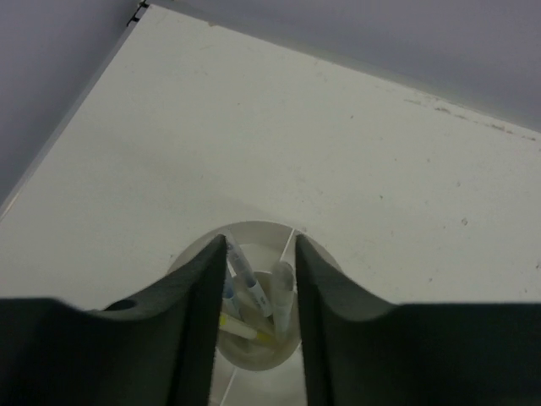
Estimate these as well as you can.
1. please estimate depth for the point at (499, 200)
Roughly is fine. Use a full sentence.
Relative to the camera, the point at (499, 200) sits at a depth of 0.38 m.
2. What is the distance between the camera and the point at (510, 253)? Roughly is fine. Use a full sentence.
The range from the camera to the point at (510, 253) is 0.36 m.
3. How far is the point at (404, 265) from me, looking through this camera? Roughly is fine. Use a full sentence.
The point at (404, 265) sits 0.35 m from the camera.
4. Which is nearer to the camera, would you say: the point at (265, 50) or the point at (286, 379)? Use a full sentence.
Depth-wise, of the point at (265, 50) and the point at (286, 379), the nearer is the point at (286, 379).
5. Would you say the point at (95, 110) sits under 0.3 m away from the camera? (Y/N)
N
6. What's the distance to the point at (113, 51) from the camera position? Roughly is fine. Use a full sentence.
The distance from the camera to the point at (113, 51) is 0.42 m.
